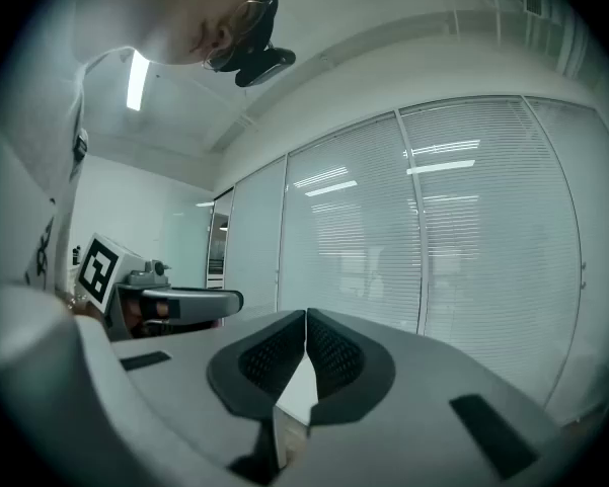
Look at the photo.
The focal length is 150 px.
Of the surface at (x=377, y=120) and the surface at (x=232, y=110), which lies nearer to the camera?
The surface at (x=377, y=120)
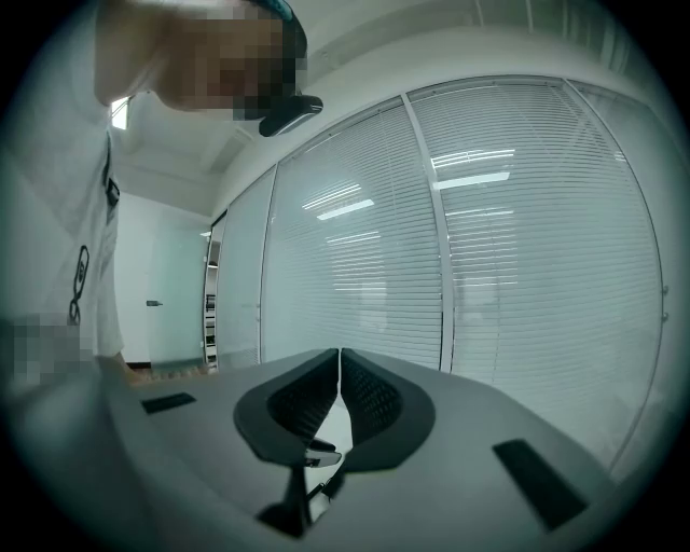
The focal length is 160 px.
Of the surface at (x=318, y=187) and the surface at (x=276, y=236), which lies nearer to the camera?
The surface at (x=318, y=187)
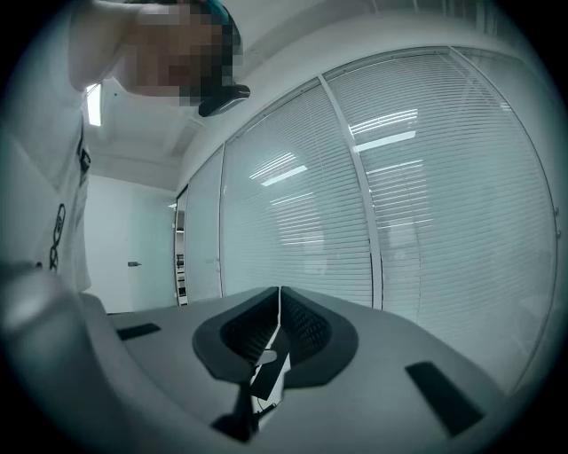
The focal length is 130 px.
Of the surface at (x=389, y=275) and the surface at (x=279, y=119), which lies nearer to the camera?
The surface at (x=389, y=275)
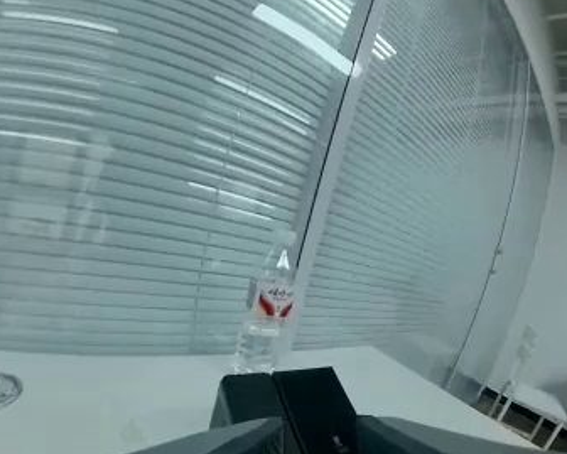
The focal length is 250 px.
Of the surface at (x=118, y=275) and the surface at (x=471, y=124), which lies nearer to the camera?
The surface at (x=118, y=275)
